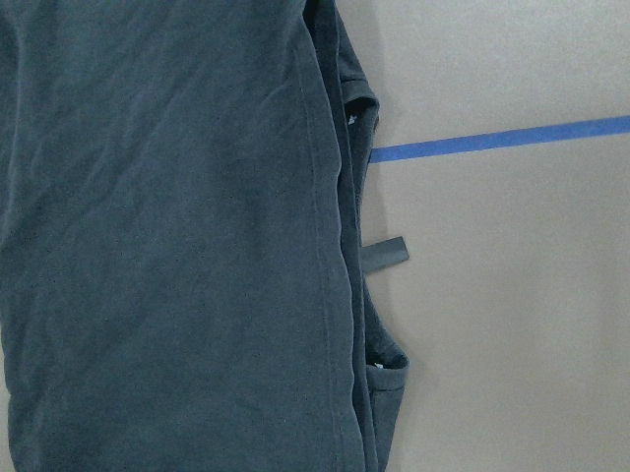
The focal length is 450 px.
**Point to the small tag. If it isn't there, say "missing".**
(383, 252)

